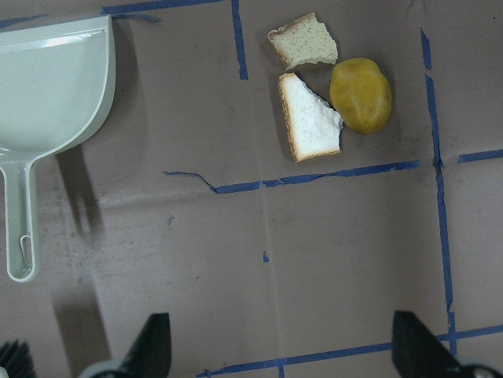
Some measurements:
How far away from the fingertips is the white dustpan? 43.8 centimetres.
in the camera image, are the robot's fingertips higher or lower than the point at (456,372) Higher.
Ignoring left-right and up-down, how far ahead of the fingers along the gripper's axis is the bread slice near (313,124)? 30.8 centimetres.
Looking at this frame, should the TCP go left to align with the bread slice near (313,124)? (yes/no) No.
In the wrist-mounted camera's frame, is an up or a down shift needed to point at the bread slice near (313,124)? Up.
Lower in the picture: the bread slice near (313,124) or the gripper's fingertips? The gripper's fingertips.
